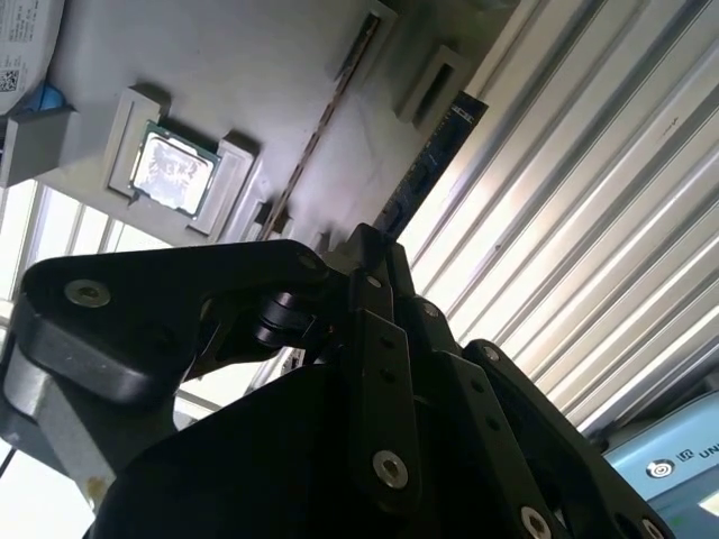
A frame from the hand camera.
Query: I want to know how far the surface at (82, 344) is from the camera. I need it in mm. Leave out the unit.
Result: 65
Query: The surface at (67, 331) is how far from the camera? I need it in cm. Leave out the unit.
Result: 6.5
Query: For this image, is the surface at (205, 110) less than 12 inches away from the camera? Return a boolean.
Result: true
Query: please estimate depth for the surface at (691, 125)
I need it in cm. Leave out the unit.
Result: 22.0
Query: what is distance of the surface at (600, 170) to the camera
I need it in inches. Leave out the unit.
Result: 9.1
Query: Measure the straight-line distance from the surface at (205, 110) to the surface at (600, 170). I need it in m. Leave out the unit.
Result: 0.203
